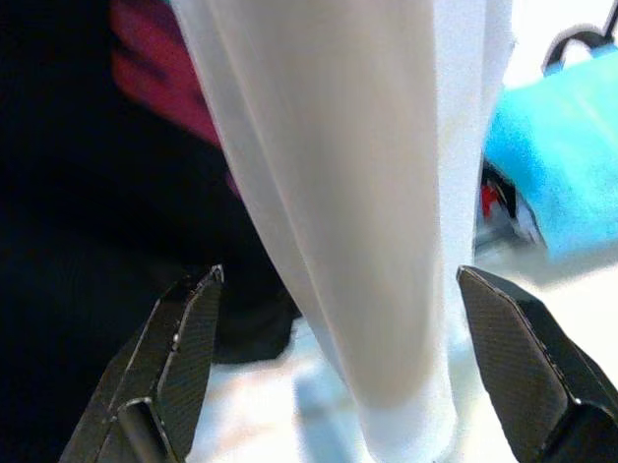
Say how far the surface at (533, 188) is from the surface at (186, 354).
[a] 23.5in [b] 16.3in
a
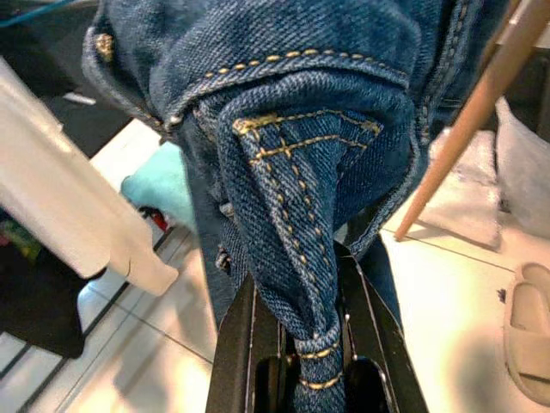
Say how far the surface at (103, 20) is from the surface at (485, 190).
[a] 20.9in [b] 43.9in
b
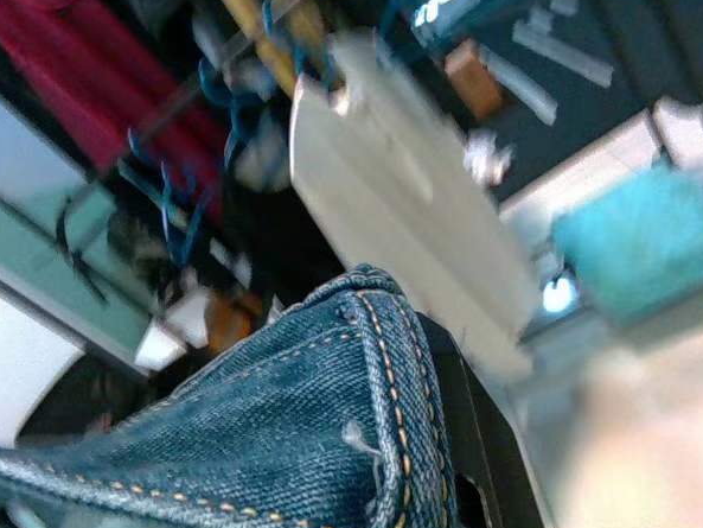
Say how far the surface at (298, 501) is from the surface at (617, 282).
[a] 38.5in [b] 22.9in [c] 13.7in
a
